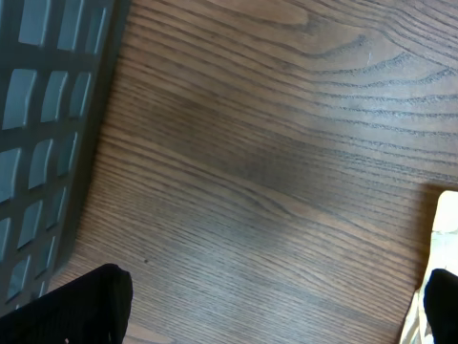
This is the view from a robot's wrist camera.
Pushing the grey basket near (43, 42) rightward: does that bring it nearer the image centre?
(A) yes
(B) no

A

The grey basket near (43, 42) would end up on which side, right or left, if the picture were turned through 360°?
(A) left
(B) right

A

